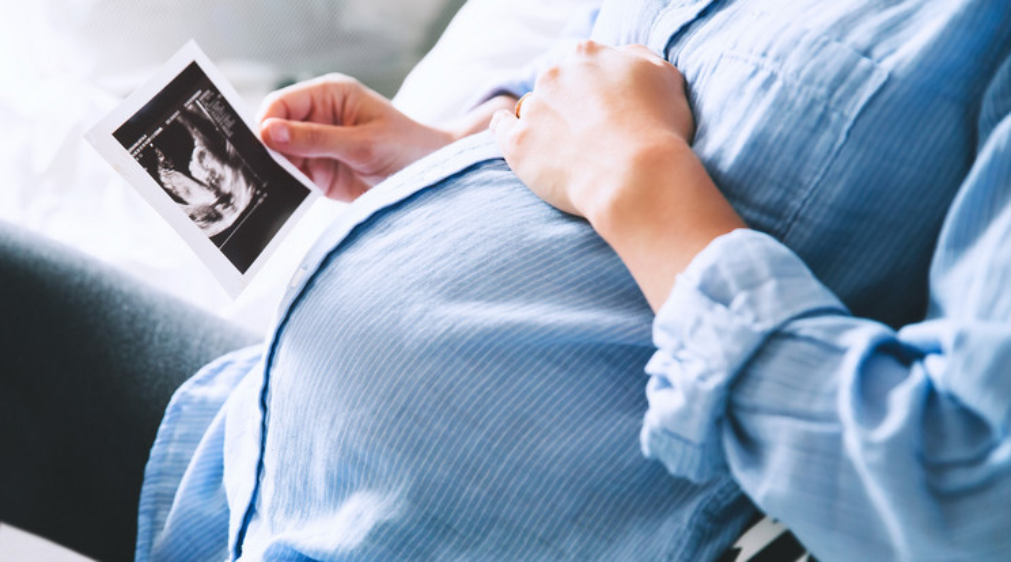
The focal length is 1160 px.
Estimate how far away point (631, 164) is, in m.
0.53
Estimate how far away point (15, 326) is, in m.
0.70
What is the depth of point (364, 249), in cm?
59.2
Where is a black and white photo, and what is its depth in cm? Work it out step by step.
Position in the image: (204, 166)
Endpoints: (144, 87), (267, 253)
Apparent size = √((267 - 144)² + (253 - 87)²) = 207 px
Real size ≈ 12.0 cm
Depth = focal length × real size / apparent size = 1160 × 12.0 / 207 = 67.2 cm
